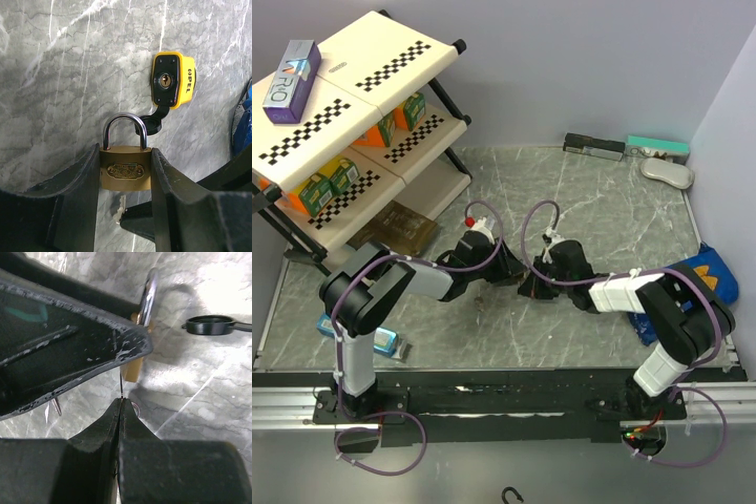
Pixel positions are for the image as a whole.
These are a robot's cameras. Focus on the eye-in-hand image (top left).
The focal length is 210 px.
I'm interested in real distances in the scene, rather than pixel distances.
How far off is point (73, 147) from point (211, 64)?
22.8cm

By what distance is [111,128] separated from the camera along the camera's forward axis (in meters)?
0.16

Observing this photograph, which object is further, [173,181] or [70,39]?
[70,39]

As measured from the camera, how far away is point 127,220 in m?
0.16

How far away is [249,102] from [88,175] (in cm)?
33.8

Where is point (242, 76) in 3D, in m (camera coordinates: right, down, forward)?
(0.218, -0.093, 0.373)

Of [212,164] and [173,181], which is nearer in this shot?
[173,181]

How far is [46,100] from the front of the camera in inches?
4.96

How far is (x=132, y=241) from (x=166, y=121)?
12.3 centimetres

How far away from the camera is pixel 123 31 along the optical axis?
162mm

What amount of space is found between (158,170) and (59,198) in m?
0.05

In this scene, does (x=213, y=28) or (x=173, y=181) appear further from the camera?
(x=213, y=28)

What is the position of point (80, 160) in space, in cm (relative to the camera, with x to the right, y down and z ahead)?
(-2.5, 1.9, 11.4)

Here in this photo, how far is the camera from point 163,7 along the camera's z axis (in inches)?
7.62

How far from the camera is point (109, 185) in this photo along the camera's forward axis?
0.472 ft

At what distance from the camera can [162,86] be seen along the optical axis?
7.13 inches

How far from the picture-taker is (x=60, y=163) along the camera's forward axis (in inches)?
5.37
